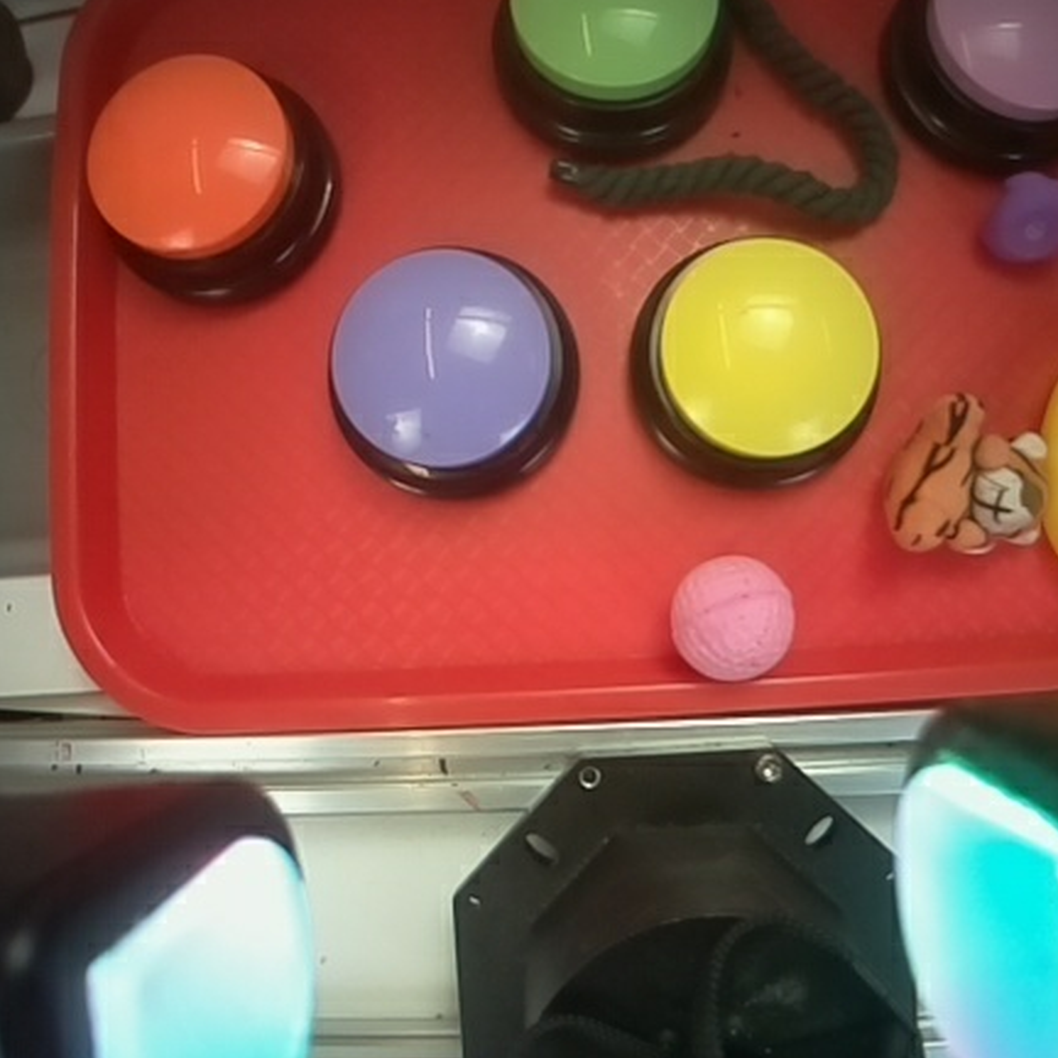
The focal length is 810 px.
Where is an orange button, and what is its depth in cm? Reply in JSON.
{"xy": [194, 160], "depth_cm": 26.0}
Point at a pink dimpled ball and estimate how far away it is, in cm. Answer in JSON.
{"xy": [731, 615], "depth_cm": 25.6}
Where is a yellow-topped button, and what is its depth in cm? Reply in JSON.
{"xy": [755, 356], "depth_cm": 25.6}
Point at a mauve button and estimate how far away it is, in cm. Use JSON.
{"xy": [1027, 30], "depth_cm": 26.4}
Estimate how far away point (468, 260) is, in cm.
26.2
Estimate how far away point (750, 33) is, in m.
0.290
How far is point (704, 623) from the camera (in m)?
0.257
